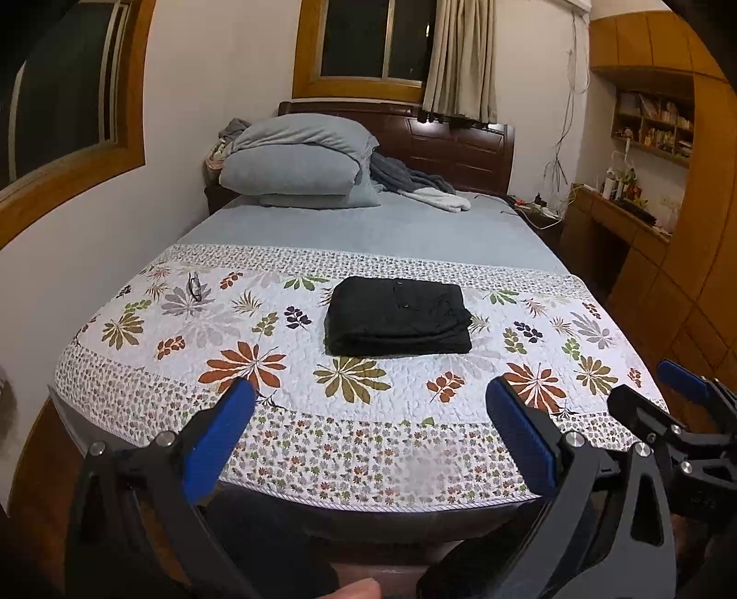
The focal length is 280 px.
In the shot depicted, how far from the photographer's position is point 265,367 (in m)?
0.536

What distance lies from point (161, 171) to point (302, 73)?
130.7 cm

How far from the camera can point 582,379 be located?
53.5 centimetres

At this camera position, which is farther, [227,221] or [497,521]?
[227,221]

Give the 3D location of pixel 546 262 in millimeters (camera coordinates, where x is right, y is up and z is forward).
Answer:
(784, 181, 1088)

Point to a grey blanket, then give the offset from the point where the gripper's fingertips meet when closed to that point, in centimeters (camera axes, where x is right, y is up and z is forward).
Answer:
(415, 182), offset (27.0, 76.3, 146.7)

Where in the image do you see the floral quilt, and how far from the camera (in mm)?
[231,332], 602 mm

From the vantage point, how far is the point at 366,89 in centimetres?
171.7

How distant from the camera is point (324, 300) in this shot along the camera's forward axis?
0.757 m

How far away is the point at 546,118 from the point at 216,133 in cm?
269.0

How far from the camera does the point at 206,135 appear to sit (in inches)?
61.87

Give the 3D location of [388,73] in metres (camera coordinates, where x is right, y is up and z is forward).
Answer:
(0.136, 1.787, 1.676)

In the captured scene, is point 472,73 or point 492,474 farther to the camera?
point 472,73

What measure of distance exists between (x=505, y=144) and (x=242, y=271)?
207.4 cm

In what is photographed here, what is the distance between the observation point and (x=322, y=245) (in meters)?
1.027

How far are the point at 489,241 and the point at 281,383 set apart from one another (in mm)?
1071

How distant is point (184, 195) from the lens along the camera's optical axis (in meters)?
1.551

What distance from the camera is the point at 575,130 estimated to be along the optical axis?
166.5cm

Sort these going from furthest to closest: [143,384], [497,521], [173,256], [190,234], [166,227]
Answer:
1. [166,227]
2. [190,234]
3. [173,256]
4. [143,384]
5. [497,521]
